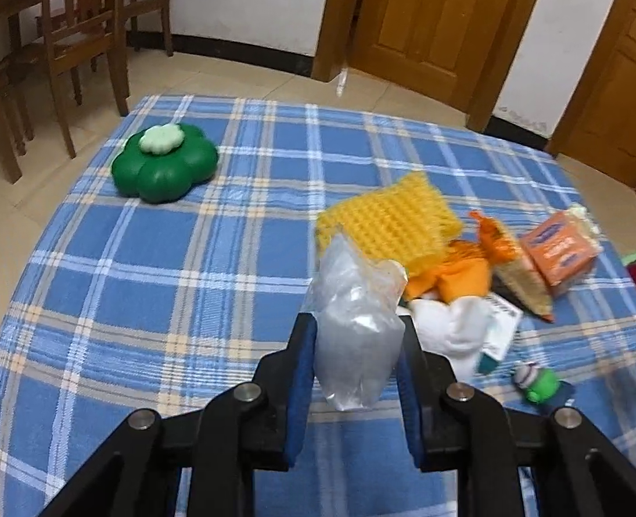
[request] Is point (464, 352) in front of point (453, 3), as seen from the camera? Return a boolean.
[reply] True
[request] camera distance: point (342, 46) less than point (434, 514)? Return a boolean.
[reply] False
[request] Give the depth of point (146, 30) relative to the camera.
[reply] Approx. 1.82 m
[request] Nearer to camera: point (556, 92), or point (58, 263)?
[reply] Point (58, 263)
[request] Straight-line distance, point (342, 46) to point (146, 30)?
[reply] Approx. 1.33 m
